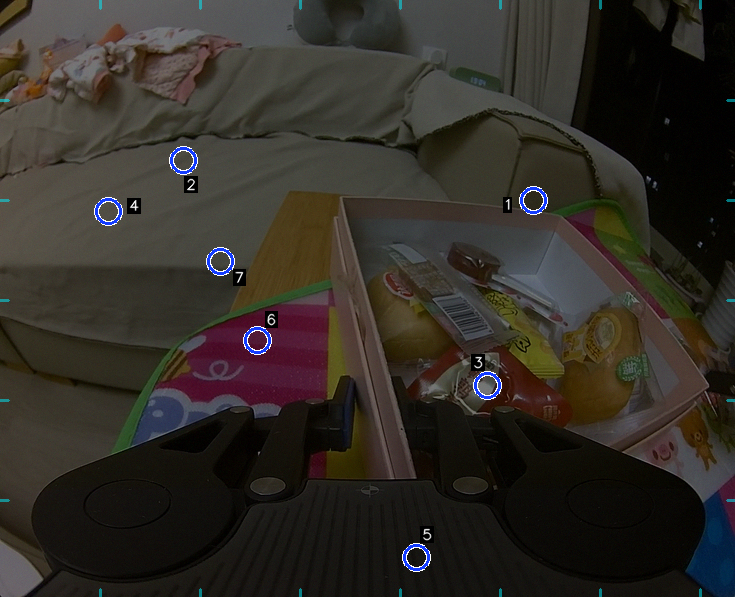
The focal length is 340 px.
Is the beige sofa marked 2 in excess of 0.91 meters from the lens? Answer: No.
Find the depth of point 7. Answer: From the look of it, point 7 is 0.426 meters from the camera.
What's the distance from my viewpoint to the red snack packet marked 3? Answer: Along the camera's viewing axis, the red snack packet marked 3 is 0.150 meters out.
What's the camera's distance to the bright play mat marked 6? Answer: Along the camera's viewing axis, the bright play mat marked 6 is 0.200 meters out.
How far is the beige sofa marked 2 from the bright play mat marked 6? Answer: A string stretched from the beige sofa marked 2 to the bright play mat marked 6 would measure 0.646 meters.
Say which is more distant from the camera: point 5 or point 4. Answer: Of point 5 and point 4, the one sitting further away is point 4.
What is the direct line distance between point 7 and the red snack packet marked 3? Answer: Point 7 and the red snack packet marked 3 sit about 0.385 meters from each other.
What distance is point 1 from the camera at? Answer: Point 1 has a depth from the camera of 0.411 meters.
